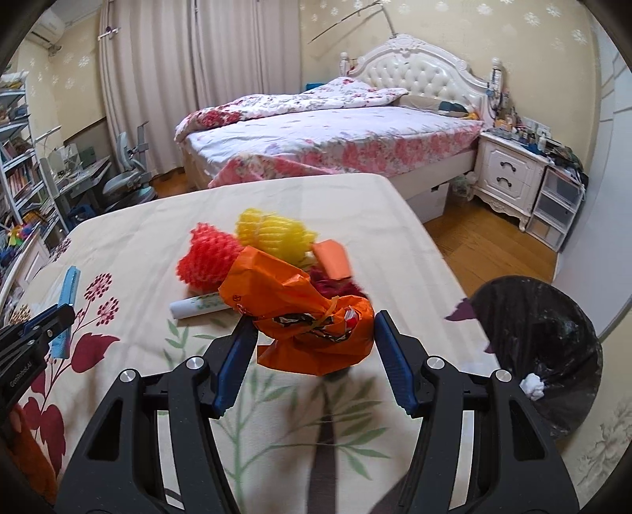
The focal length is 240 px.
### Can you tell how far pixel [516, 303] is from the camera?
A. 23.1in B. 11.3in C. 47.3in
B

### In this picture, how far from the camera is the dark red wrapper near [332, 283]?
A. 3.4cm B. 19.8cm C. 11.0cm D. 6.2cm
B

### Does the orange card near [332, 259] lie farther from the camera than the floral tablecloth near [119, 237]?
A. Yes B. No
B

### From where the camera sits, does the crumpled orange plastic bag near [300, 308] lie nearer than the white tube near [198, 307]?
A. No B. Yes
B

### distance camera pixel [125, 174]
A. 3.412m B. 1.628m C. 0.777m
B

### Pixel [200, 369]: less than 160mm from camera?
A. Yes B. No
A

